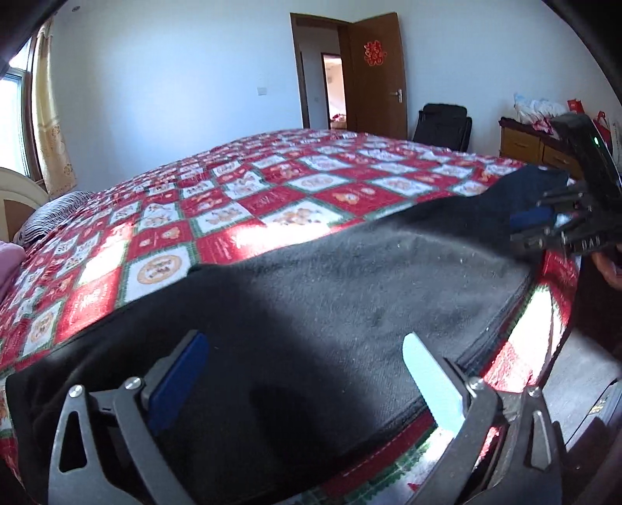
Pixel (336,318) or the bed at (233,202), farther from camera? the bed at (233,202)
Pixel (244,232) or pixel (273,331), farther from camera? pixel (244,232)
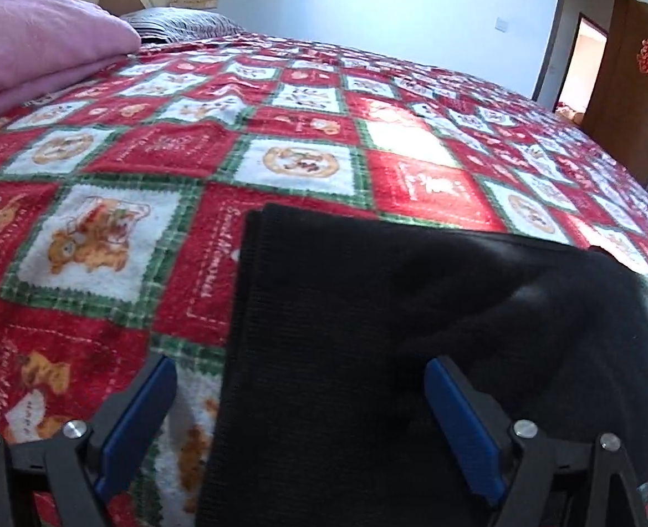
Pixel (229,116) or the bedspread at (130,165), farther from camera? pixel (229,116)
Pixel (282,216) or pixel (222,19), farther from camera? pixel (222,19)
